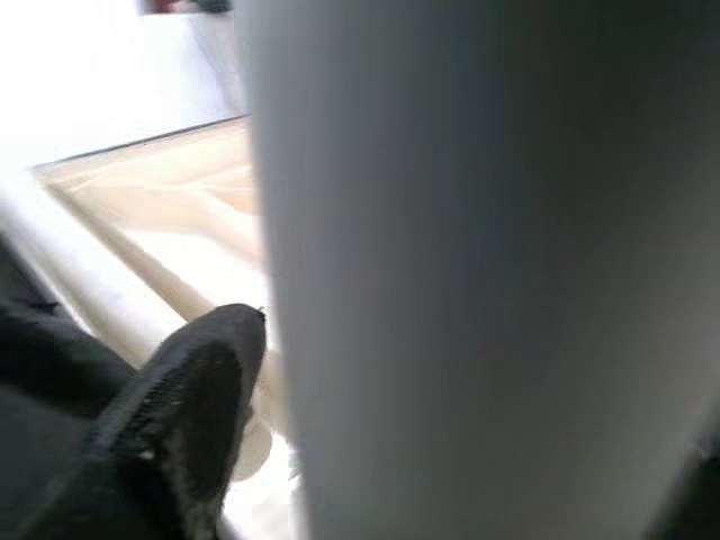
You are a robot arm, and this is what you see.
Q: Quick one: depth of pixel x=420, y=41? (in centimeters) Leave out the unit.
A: 3.8
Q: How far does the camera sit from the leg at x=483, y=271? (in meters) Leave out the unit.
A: 0.044
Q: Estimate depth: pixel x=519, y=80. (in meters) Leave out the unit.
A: 0.036
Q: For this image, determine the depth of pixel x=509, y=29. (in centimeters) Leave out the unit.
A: 3.5
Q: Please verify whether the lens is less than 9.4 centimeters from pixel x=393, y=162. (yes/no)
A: Yes.
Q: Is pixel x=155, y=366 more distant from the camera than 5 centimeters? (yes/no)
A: Yes.
